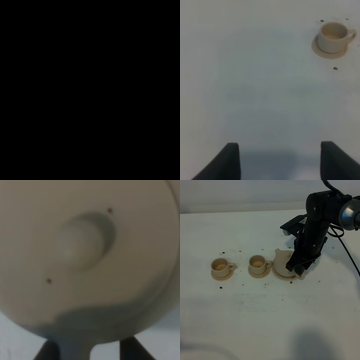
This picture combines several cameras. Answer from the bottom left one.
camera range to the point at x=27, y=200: 3.8 inches
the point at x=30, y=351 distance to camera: 7.0 inches
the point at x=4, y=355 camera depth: 7.2 inches
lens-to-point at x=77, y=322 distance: 4.0 inches
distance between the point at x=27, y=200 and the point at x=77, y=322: 1.8 inches
